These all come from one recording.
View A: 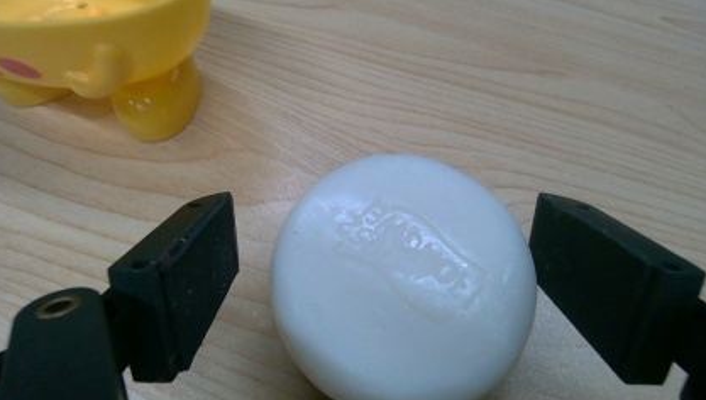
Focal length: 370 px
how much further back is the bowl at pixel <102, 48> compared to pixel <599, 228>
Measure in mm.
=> 29
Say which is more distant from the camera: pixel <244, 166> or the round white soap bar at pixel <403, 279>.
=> pixel <244, 166>
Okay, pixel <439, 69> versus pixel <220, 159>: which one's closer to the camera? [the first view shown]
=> pixel <220, 159>
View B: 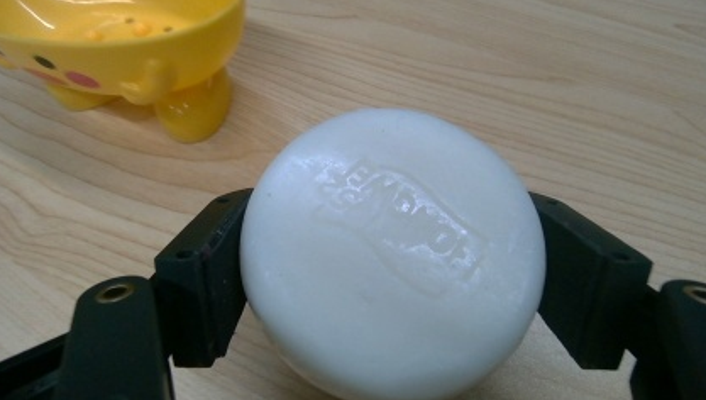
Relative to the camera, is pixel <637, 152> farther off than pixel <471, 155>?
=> yes
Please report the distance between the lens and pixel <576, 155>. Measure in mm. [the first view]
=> 145
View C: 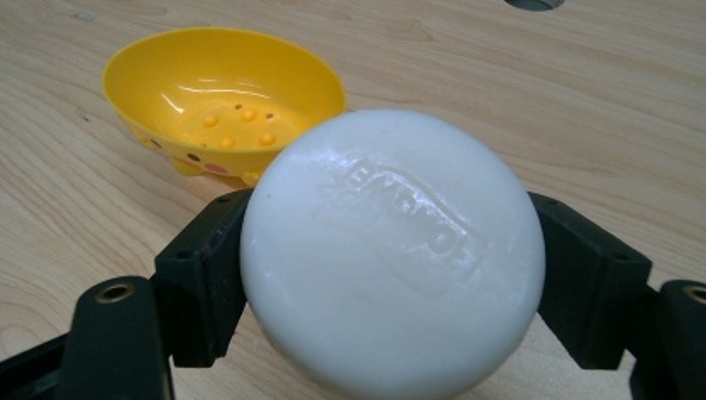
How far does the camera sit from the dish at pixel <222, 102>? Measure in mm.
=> 206
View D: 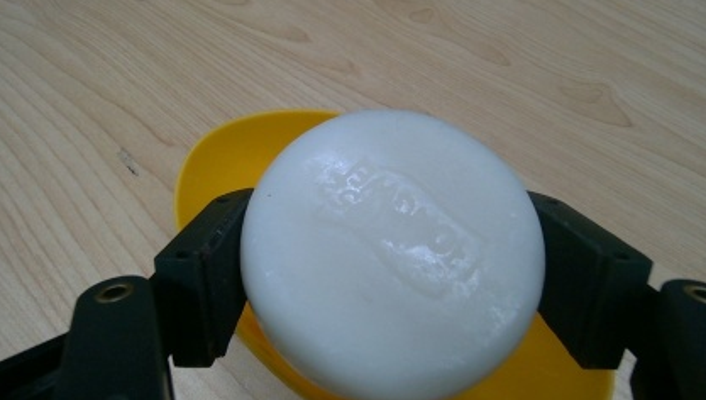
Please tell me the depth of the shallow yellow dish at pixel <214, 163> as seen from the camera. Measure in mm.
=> 100
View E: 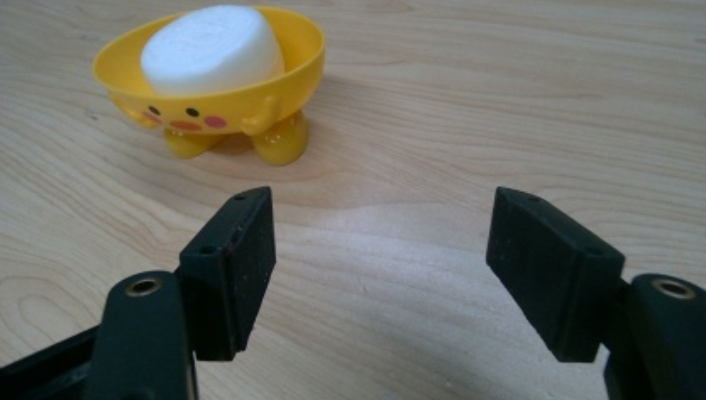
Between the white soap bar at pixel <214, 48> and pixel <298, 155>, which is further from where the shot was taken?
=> pixel <298, 155>
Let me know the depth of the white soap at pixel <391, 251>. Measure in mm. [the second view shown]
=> 70
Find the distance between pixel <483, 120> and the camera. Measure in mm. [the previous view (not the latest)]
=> 185
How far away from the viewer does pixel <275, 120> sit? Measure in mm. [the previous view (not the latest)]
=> 108
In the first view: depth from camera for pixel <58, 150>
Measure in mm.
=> 143
